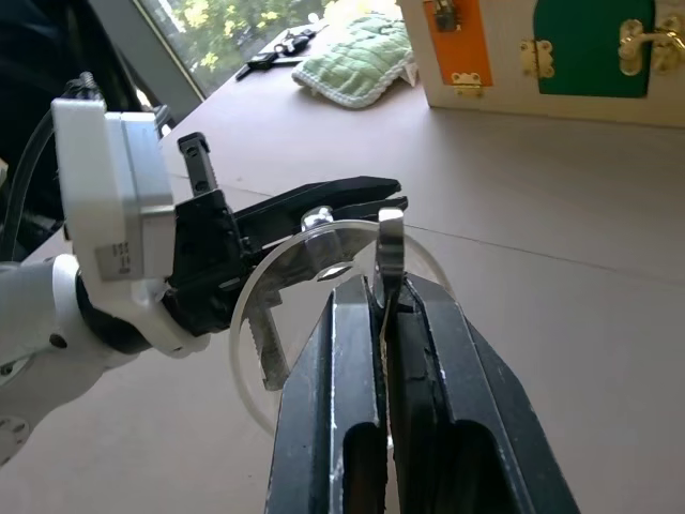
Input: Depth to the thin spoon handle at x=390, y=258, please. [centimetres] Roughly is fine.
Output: 7 centimetres.
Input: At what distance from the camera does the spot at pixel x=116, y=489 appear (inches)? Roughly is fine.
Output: 11 inches.
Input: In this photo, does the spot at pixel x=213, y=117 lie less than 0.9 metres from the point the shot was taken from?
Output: Yes.
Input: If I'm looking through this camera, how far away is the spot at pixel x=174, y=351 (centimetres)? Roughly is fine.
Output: 19 centimetres.
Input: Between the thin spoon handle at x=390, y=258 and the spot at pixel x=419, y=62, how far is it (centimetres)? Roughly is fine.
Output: 35 centimetres.
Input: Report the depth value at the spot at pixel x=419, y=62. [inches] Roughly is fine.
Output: 15 inches.
